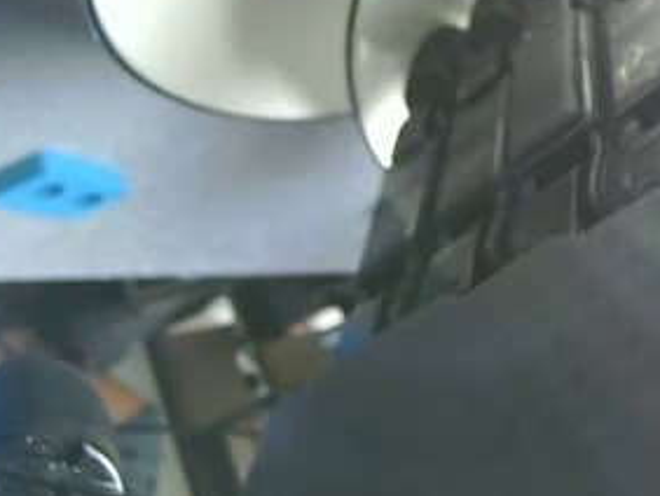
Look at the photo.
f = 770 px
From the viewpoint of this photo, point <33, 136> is 235 mm away.
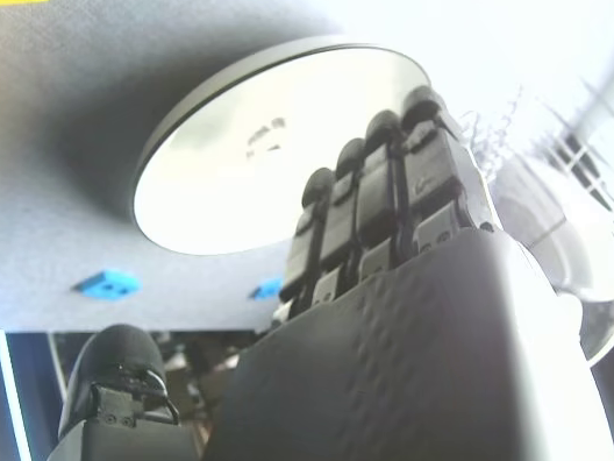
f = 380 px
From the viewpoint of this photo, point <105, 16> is 137 mm away.
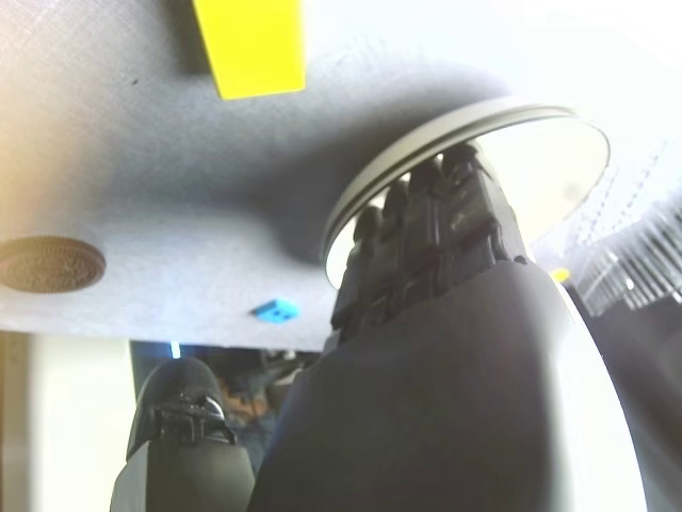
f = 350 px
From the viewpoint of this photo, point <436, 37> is 141 mm away.
